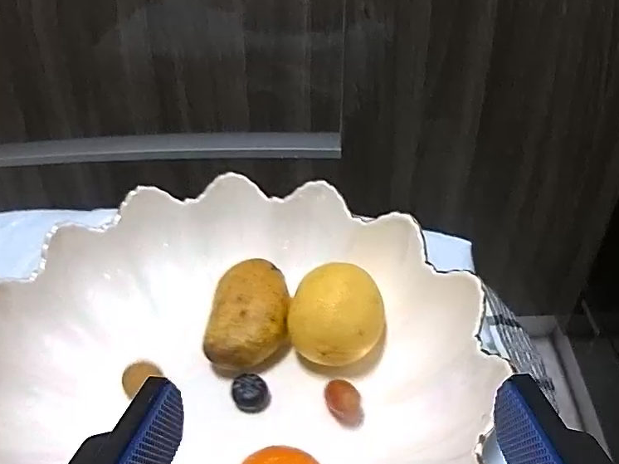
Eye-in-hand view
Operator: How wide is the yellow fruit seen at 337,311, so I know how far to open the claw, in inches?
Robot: 2.0 in
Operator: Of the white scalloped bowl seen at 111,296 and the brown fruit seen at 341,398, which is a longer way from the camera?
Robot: the white scalloped bowl
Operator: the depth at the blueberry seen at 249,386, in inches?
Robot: 10.5 in
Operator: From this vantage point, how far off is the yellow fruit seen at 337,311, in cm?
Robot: 26.6 cm
